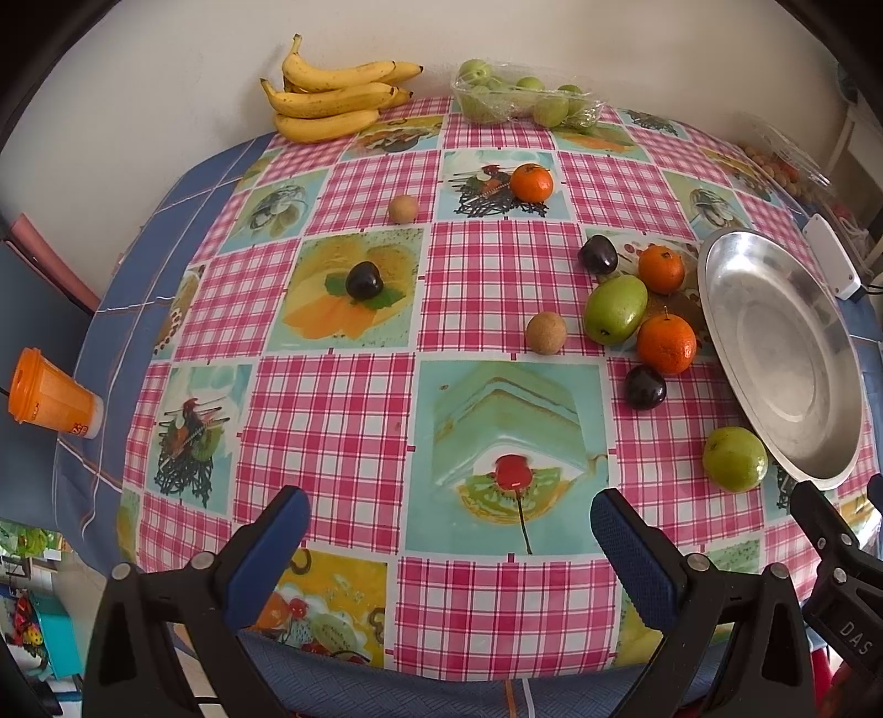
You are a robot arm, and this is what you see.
Q: Moving sideways at a steady speed, the green fruit at pixel [614, 310] would exit the picture slowest by heading which way, left or right?
A: left
Q: To centre the green fruit at pixel [614, 310] in the frame, would a left or right pan of the camera help?
A: right
